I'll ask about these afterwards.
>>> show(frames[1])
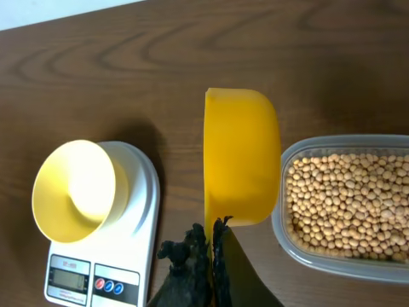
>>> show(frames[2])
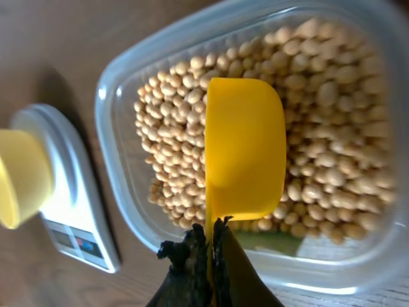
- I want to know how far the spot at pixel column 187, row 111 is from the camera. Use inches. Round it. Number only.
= 6
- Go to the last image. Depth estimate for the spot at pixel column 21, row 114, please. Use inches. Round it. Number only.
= 13
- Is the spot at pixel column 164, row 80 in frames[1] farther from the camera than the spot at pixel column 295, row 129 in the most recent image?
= yes
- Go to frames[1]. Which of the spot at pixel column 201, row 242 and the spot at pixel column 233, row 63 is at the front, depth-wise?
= spot at pixel column 201, row 242
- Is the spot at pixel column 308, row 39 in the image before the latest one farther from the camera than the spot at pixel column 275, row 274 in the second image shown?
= yes
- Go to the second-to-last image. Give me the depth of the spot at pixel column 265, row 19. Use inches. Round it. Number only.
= 15
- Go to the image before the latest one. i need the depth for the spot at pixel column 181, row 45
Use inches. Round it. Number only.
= 17
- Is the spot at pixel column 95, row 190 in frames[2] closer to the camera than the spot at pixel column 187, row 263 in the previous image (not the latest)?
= no
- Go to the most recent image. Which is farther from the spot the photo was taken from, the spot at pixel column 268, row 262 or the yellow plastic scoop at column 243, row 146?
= spot at pixel column 268, row 262
